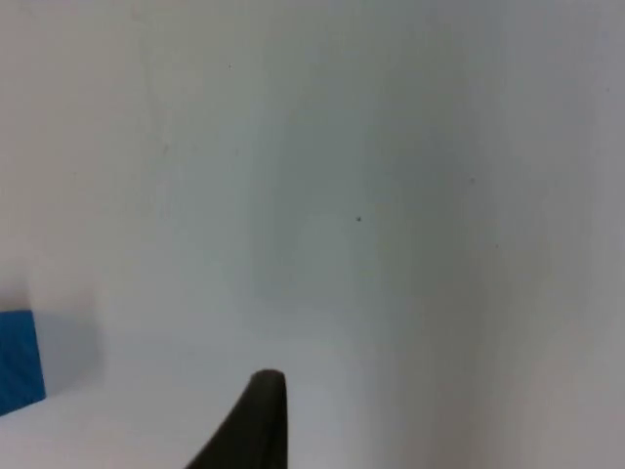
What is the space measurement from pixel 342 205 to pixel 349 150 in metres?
0.031

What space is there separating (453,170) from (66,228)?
21.6 centimetres

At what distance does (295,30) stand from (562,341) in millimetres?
221

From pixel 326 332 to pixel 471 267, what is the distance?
0.278 ft

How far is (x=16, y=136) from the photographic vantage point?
342 millimetres

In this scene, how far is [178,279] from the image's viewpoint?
1.078 feet

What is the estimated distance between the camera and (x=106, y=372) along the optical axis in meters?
0.327

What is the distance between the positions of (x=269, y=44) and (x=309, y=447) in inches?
8.72

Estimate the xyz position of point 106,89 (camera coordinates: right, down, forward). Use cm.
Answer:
(-11.6, -9.2, 34.0)

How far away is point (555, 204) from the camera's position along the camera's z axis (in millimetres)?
317

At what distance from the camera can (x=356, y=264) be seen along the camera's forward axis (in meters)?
0.322

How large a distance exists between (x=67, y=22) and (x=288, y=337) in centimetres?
22.0

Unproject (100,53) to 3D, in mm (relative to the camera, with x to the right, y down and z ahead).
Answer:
(-120, -113, 342)

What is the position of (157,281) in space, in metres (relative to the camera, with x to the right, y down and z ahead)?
(-0.085, 0.017, 0.329)

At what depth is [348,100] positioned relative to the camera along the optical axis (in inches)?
12.96

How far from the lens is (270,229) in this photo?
32.7 cm

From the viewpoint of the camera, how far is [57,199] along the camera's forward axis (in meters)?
0.337

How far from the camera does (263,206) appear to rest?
1.077 feet
